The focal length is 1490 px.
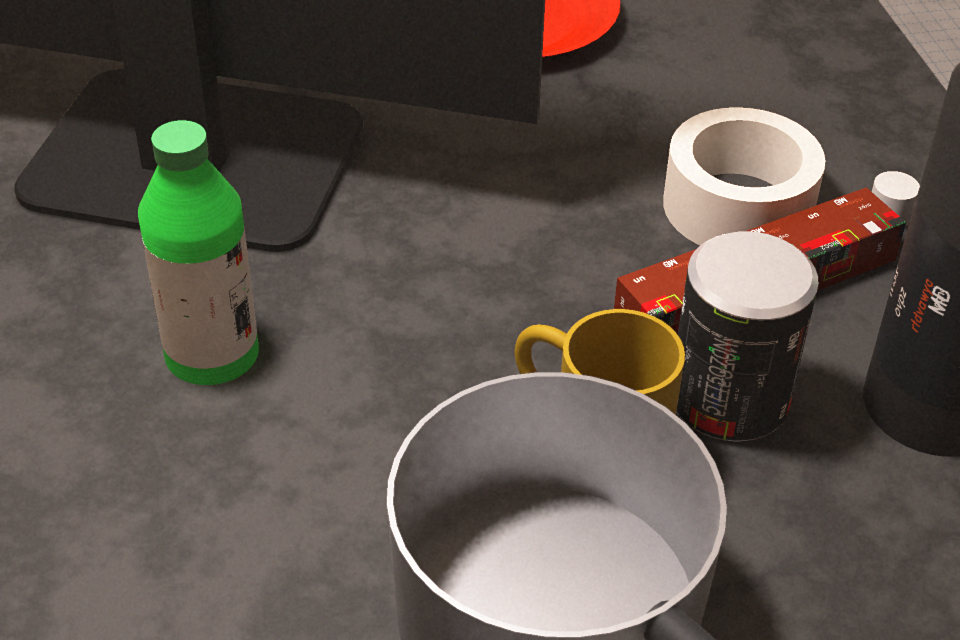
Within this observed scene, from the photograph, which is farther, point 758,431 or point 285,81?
point 285,81

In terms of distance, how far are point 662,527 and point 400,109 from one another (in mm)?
442

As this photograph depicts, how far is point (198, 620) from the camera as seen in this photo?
0.803 m

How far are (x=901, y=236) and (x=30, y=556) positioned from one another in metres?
0.594

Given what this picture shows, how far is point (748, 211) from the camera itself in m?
0.998

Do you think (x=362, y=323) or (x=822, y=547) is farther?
(x=362, y=323)

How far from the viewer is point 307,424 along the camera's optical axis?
0.907 meters

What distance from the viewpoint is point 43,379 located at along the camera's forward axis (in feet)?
3.052

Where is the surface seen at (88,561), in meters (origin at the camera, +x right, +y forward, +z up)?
(-0.218, 0.830, -0.134)

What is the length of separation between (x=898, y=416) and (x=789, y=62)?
401 mm

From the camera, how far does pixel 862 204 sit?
1011 millimetres

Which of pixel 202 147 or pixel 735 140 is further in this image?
pixel 735 140

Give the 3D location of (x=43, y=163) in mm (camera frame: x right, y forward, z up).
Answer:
(-313, 1070, 112)

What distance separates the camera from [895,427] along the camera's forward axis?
2.951 feet

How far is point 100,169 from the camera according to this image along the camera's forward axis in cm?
106.6

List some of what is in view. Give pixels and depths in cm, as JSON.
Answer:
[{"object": "monitor", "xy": [260, 126], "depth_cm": 110.6}]

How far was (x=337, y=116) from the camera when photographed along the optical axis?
111.7 centimetres

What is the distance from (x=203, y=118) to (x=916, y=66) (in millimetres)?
569
